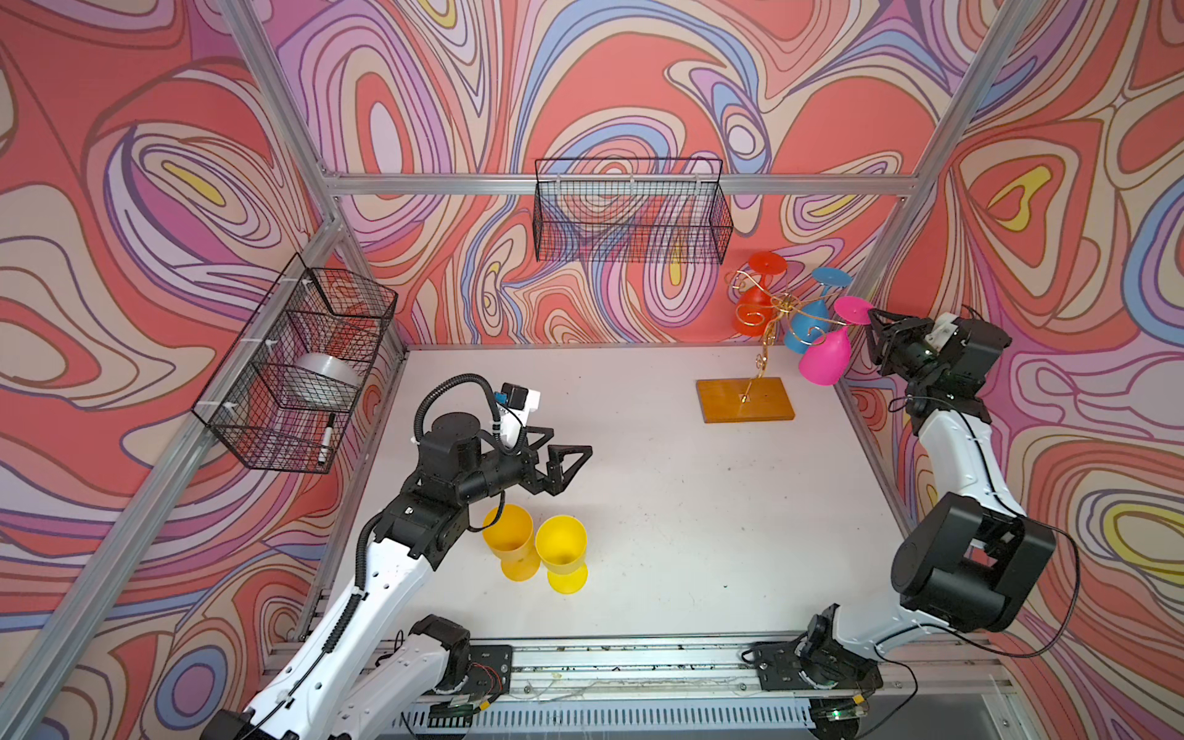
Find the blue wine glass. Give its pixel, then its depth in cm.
(806, 320), 95.5 cm
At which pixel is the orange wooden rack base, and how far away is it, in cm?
(748, 399), 110.6 cm
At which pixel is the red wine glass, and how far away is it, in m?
(755, 307), 0.965 m
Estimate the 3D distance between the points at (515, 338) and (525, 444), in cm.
66.6
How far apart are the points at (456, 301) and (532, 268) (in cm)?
22.7
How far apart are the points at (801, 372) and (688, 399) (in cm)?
27.4
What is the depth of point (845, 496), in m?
0.965
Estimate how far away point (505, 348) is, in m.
1.273
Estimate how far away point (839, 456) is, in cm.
102.5
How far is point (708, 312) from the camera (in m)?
1.202
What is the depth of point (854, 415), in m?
1.150
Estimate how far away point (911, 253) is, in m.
0.986
